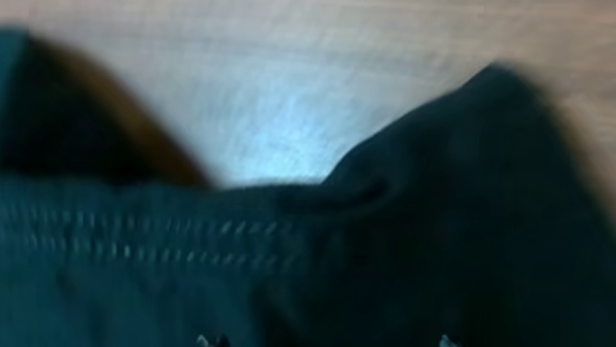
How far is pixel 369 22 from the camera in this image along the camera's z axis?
0.186 metres

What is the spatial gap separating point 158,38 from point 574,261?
187 millimetres

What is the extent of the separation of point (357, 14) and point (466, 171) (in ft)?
0.231

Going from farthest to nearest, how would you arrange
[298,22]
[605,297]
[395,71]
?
1. [298,22]
2. [395,71]
3. [605,297]

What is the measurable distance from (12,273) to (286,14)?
0.514 feet

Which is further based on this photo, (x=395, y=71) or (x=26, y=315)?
(x=26, y=315)

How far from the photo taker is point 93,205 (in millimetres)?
210

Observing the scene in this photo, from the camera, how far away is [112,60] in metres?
0.254

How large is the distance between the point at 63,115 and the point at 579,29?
209 millimetres

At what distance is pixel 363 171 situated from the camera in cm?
16.7

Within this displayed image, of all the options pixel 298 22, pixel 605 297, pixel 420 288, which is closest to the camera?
pixel 605 297

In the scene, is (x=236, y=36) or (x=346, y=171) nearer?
(x=346, y=171)

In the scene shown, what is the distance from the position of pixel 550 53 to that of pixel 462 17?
0.030 meters

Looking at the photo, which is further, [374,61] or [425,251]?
[374,61]

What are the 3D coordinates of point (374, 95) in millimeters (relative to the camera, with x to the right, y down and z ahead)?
(22, -26, 180)

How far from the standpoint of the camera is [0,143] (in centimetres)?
24.5

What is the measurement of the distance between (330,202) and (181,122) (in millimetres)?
87

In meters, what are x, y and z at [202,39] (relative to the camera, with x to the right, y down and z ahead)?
(-0.043, -0.055, 0.227)

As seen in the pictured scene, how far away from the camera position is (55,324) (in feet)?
0.739

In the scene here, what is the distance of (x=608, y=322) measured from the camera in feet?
0.436

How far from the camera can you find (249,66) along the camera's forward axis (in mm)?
211

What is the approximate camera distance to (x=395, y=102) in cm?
17.5

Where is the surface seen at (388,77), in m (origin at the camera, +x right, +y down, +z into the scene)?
(0.027, -0.032, 0.178)
